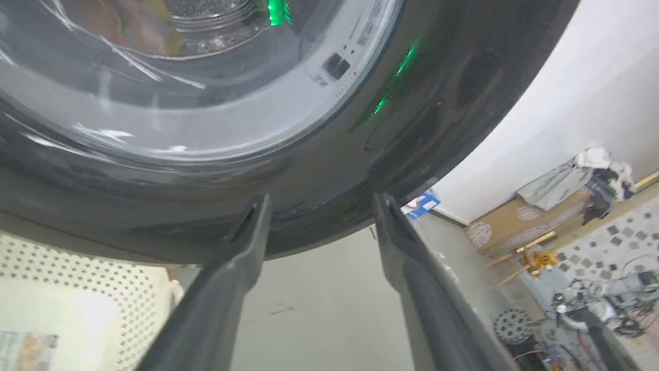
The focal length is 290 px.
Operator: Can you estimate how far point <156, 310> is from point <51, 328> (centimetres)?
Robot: 14.9
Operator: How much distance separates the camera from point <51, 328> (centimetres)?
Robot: 37.8
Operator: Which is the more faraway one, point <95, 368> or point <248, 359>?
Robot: point <248, 359>
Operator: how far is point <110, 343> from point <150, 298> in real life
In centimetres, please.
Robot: 10.2
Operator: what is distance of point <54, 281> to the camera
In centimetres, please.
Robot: 38.7
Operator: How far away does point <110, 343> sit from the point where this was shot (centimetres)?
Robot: 41.3
